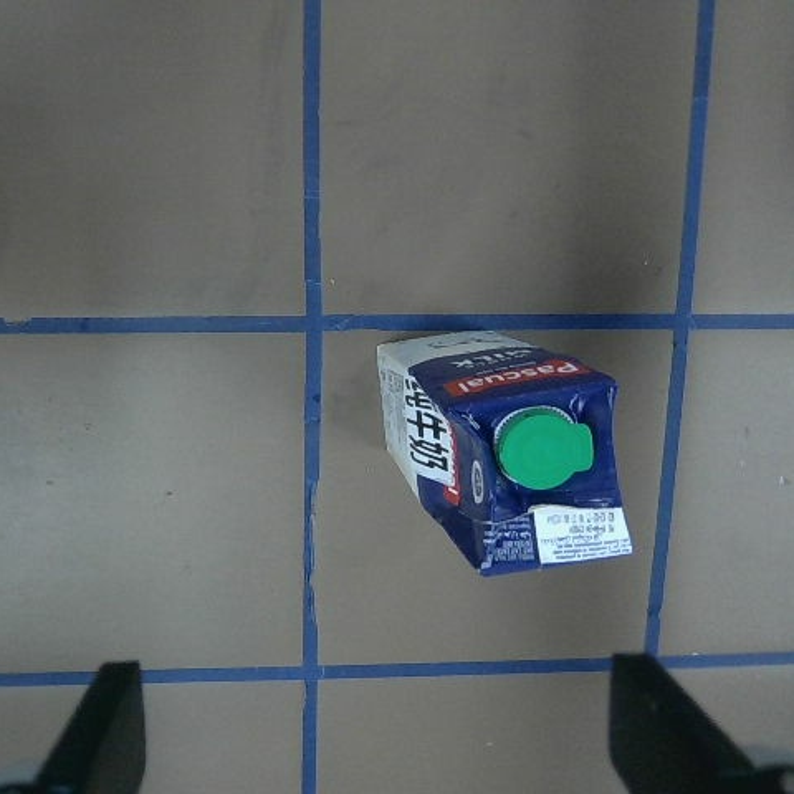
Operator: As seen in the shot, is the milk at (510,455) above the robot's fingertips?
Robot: yes
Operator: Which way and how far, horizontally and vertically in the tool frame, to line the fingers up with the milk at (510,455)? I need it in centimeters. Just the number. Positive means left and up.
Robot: [-6.5, 2.2]
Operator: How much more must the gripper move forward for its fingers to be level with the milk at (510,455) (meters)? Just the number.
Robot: 0.145
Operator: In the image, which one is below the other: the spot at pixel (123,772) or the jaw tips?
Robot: the spot at pixel (123,772)
